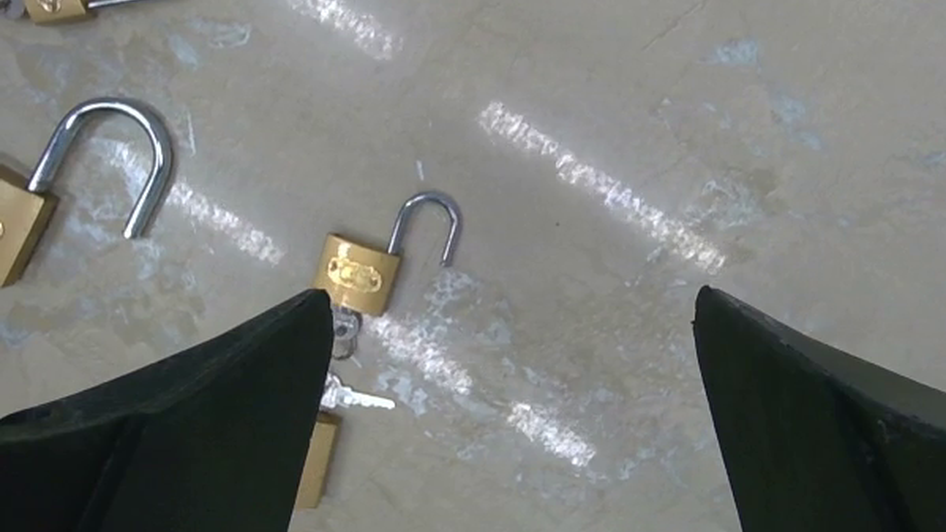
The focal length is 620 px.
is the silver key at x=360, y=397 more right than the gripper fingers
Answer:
No
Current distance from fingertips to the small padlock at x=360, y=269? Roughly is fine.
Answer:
The Euclidean distance from the gripper fingertips to the small padlock at x=360, y=269 is 16 centimeters.
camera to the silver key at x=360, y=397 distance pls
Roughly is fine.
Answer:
The silver key at x=360, y=397 appears at a camera distance of 31 centimeters.
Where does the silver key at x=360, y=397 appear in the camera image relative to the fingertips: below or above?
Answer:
In the camera image, the silver key at x=360, y=397 is below the fingertips.
